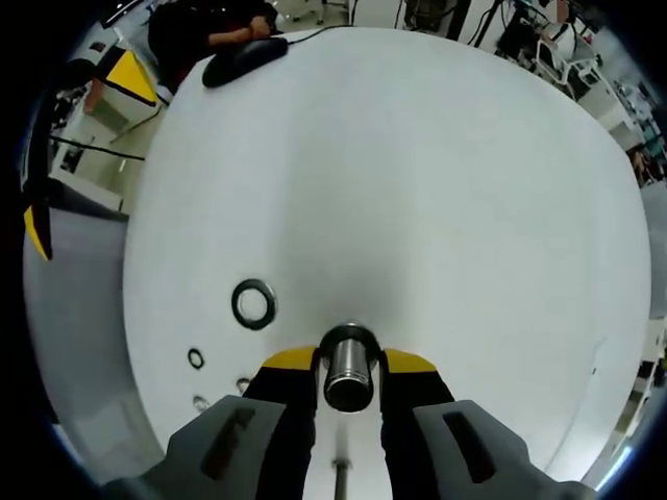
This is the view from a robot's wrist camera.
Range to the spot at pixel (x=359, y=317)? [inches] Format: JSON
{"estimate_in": 5.4}
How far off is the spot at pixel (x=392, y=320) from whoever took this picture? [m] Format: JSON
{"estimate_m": 0.135}
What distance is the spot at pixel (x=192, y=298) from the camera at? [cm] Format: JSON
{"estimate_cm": 14.4}
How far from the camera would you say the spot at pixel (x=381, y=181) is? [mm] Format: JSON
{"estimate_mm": 147}
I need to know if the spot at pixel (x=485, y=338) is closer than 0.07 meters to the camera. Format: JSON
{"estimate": false}
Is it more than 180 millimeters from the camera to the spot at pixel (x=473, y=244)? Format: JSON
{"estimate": false}
